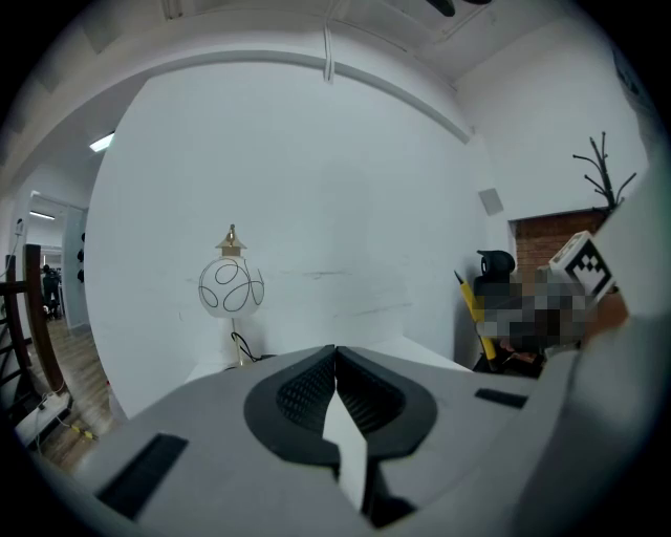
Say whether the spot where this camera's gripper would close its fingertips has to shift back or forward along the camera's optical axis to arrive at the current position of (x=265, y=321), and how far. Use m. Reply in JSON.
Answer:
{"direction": "forward", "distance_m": 0.356}

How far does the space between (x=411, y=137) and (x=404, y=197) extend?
429 millimetres

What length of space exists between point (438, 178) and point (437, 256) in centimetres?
46.4

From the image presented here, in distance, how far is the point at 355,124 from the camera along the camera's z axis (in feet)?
1.870

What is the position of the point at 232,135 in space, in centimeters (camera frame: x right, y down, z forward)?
(-37.3, -47.6, 40.7)

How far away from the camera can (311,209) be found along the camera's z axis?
512 mm

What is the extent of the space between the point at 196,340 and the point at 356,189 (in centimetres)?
77.6

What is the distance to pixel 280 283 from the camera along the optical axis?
0.481 metres

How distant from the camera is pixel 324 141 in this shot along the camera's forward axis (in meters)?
0.523

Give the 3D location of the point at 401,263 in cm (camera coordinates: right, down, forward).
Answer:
(27.3, -1.9, 64.0)

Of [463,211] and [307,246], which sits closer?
[307,246]

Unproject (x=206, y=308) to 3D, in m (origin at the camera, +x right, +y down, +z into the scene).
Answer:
(-0.245, 0.077, 0.245)

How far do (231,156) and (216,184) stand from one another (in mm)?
111

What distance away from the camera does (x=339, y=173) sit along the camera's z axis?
1.782 feet

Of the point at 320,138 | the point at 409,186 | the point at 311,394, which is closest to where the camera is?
the point at 311,394

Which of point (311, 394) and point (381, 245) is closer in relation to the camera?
point (311, 394)

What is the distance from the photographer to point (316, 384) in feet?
0.261

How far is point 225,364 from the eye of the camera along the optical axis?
417 mm

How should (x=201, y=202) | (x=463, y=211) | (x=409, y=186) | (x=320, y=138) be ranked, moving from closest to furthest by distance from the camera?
(x=201, y=202), (x=320, y=138), (x=409, y=186), (x=463, y=211)

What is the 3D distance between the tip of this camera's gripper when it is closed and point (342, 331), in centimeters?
47.7

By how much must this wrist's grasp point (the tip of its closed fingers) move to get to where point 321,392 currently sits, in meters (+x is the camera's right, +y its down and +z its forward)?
(-0.017, 0.025, -0.025)

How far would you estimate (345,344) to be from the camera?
0.557 m

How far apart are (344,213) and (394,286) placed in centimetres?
35.6

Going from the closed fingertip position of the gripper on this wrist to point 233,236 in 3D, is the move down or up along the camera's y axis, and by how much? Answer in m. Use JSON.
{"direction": "up", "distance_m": 0.120}

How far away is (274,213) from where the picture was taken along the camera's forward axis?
471 mm

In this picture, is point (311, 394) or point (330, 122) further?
point (330, 122)

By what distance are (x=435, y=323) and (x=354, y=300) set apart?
518 millimetres
